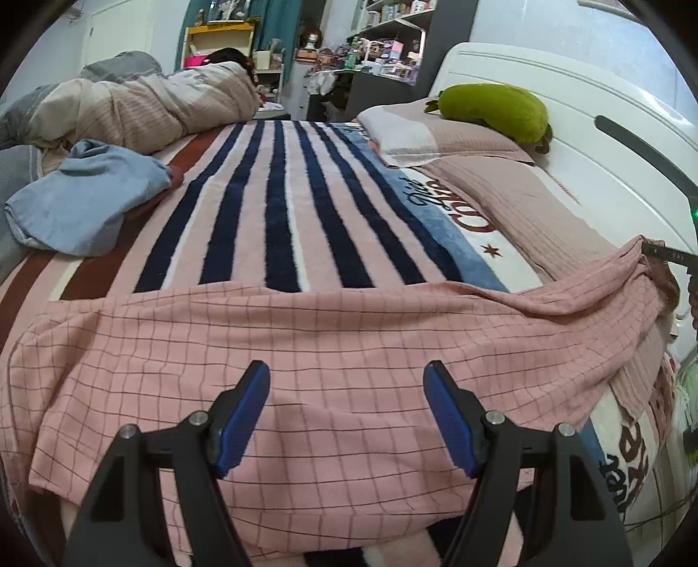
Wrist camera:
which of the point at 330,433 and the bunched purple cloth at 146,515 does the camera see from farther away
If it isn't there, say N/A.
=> N/A
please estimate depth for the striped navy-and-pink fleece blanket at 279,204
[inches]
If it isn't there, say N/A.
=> 14.2
